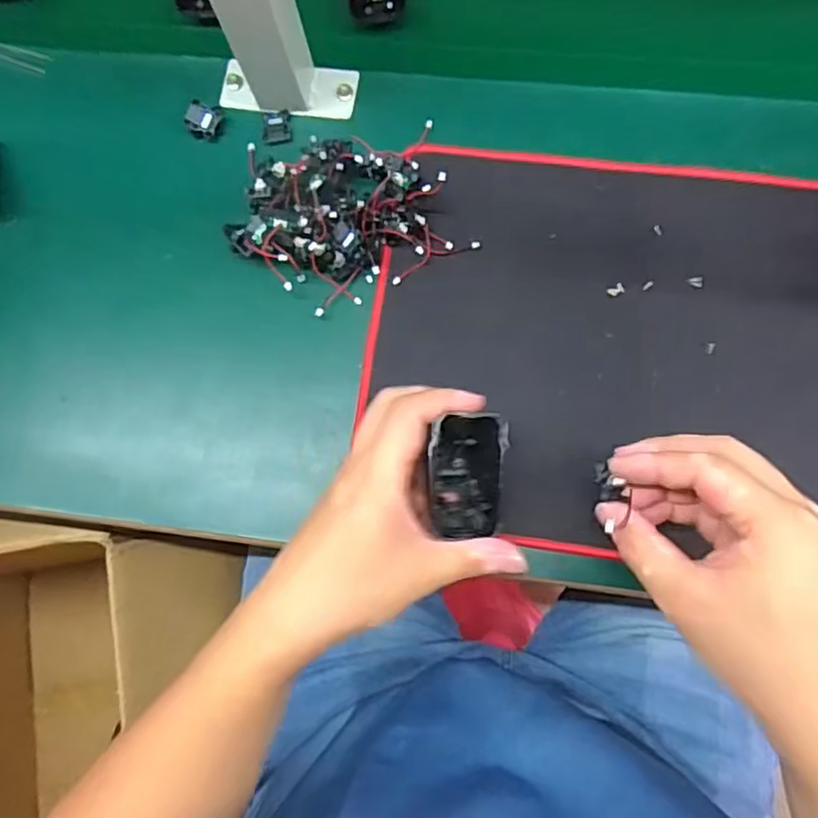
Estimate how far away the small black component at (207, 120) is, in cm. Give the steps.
Edges: (184, 114), (223, 127)
Actual span: about 3.0 cm
Span in the image = sqrt((223 - 184)^2 + (127 - 114)^2) = 41 px
Focal length: about 650 px
Distance from the camera = focal length * actual span / span in the image = 650 * 3.0 / 41 = 47.6 cm
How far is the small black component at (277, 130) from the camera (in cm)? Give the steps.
Edges: (278, 111), (278, 144)
Actual span: about 2.4 cm
Span in the image = 144 - 111 = 33 px
Distance from the camera = focal length * actual span / span in the image = 650 * 2.4 / 33 = 47.3 cm
